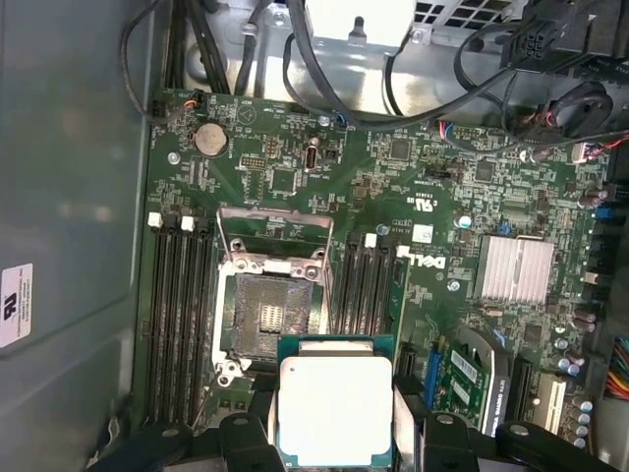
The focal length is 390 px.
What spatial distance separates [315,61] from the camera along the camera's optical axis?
0.19m

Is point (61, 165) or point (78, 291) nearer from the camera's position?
point (61, 165)

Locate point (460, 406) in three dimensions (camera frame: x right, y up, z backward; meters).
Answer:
(0.084, -0.096, -0.223)

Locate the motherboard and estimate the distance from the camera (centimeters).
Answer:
(394,196), 26.1 centimeters

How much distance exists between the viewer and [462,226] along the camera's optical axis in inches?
10.11

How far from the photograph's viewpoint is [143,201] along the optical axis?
0.843ft

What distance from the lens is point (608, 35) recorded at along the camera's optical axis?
18.0cm

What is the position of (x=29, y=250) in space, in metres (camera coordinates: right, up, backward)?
(-0.115, -0.004, -0.155)

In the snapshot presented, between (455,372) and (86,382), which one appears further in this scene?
(455,372)

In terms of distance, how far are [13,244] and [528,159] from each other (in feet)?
0.95

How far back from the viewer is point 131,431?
0.882ft

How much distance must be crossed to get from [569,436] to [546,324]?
85mm

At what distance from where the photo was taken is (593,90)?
0.24 metres

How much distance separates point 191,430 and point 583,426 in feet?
0.96

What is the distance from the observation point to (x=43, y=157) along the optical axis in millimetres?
156

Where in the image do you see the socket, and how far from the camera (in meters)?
[264,316], 0.264 meters

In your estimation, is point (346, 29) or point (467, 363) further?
point (467, 363)

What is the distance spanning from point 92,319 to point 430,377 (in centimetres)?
21.4

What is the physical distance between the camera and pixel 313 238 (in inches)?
10.32
